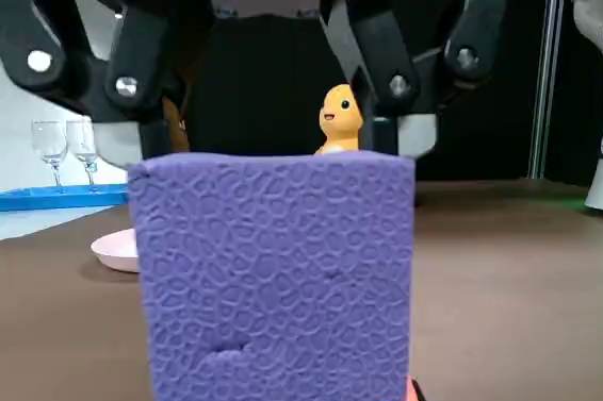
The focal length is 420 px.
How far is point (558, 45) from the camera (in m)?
1.196
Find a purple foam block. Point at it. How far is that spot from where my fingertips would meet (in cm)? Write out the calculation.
Where the fingertips would meet: at (320, 395), depth ≈ 15.6 cm
Purple foam block: at (275, 260), depth ≈ 8.3 cm
Forward = object depth − fingertip depth = 8.3 − 15.6 = -7.3 cm
Right of the fingertips ≈ -0.5 cm
Down from the fingertips ≈ -5.1 cm
Distance = √(forward² + right² + down²) = √((-7.3)² + (-0.5)² + (-5.1)²) = 8.9 cm
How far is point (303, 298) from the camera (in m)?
0.085
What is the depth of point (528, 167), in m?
1.335
